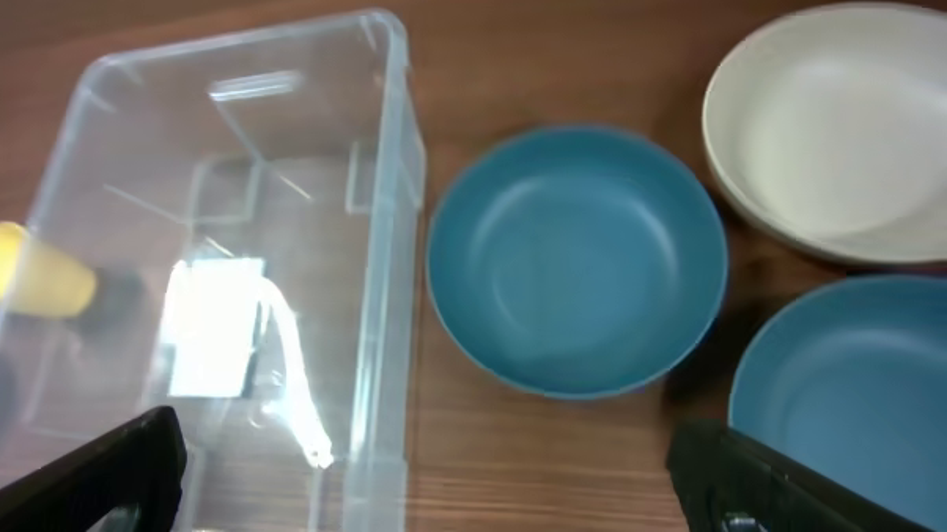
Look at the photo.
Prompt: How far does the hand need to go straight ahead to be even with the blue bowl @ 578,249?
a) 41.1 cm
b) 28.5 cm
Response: b

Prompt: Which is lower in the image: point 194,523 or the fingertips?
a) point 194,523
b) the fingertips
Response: a

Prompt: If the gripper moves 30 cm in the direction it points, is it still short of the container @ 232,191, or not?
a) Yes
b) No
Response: a

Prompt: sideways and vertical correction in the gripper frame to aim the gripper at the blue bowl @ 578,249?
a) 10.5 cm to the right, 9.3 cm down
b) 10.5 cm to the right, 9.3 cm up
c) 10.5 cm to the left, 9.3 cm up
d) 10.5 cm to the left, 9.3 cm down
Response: a

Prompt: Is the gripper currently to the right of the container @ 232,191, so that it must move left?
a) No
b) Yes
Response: b

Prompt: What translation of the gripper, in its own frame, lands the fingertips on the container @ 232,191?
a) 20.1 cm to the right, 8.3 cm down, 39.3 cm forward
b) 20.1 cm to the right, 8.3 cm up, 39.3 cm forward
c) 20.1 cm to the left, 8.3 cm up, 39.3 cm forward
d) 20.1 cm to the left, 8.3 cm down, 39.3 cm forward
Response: d

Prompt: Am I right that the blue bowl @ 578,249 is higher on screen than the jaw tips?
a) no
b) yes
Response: b

